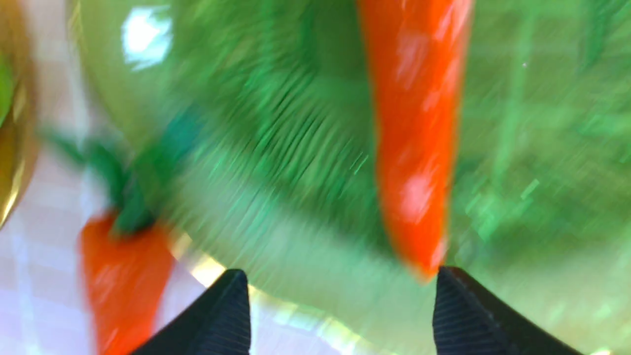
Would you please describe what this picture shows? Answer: A blurry close-up shows two dark gripper fingertips near an orange carrot-like object on a green surface, with another toy carrot with green leaves at the lower left.
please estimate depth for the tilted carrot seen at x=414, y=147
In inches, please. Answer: 5.6
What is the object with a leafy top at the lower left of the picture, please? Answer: A toy carrot
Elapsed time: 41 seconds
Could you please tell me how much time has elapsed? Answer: 41 seconds
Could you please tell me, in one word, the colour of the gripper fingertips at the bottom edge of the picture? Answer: Black
